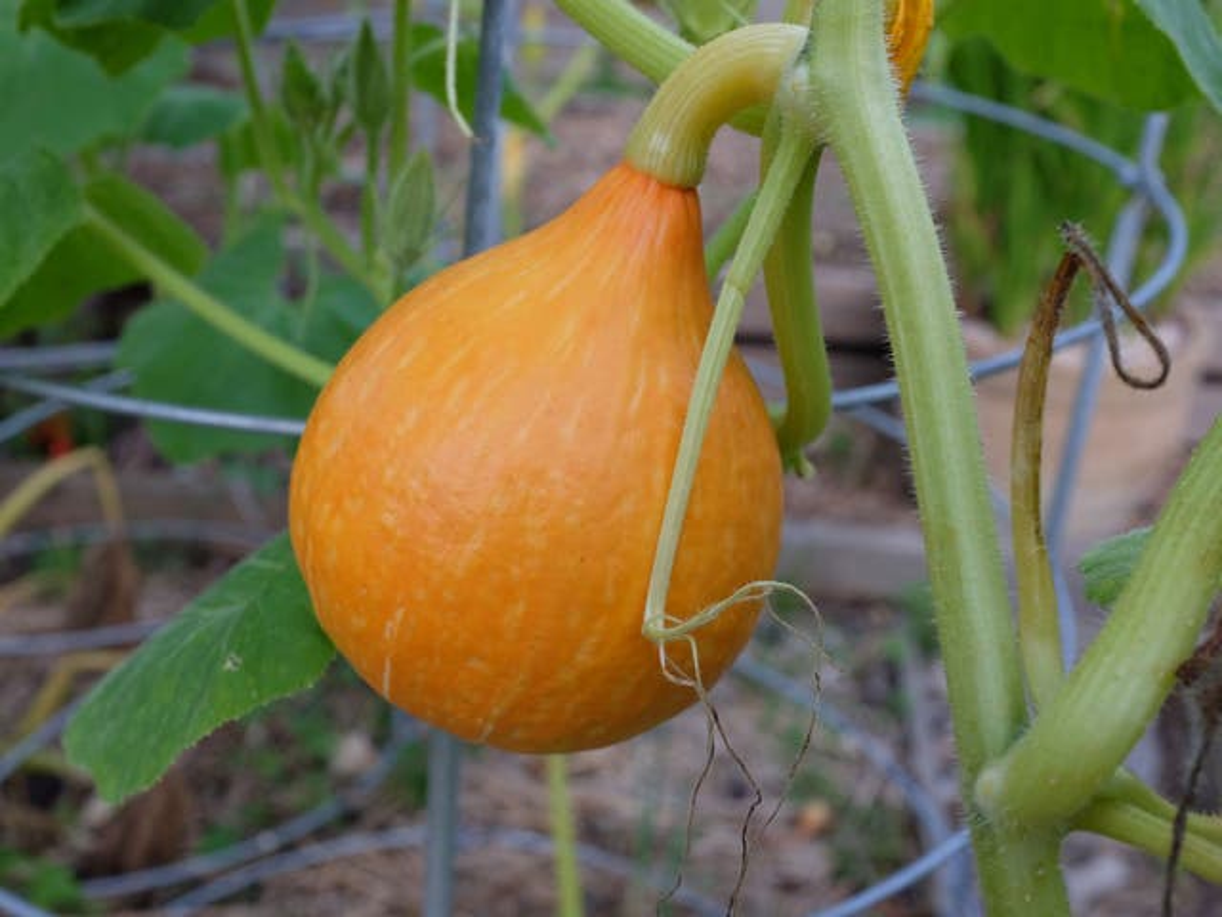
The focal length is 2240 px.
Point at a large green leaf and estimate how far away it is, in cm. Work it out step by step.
Pixel: (201, 673)
Edge pixels: (83, 767), (304, 589)
Size in the image = √((304 − 83)² + (767 − 589)²) = 284 px
Real size ≈ 10.2 cm
Distance from the camera = focal length × real size ÷ size in the image = 2240 × 10.2 ÷ 284 = 80.5 cm
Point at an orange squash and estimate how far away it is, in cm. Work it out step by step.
Pixel: (537, 480)
Edge pixels: (451, 726), (640, 176)
Size in the image = √((640 − 451)² + (726 − 176)²) = 582 px
Real size ≈ 17.7 cm
Distance from the camera = focal length × real size ÷ size in the image = 2240 × 17.7 ÷ 582 = 68.1 cm
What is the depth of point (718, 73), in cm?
66.1
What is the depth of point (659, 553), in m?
0.647
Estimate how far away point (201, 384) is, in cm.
118.5
